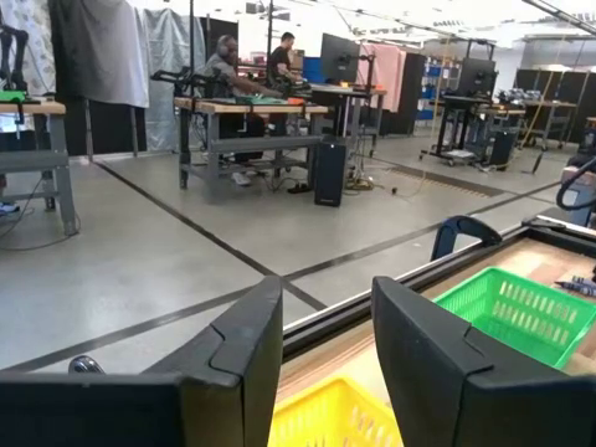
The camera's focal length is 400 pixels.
[request] If this picture were projected onto a translucent screen, which side would the green bin @ 523,312 be on for someone watching from behind it: right or left?
[reply] left
[request] For the longest reach from an image edge to the green bin @ 523,312, should the arm enter from the left or right edge?
[reply] left
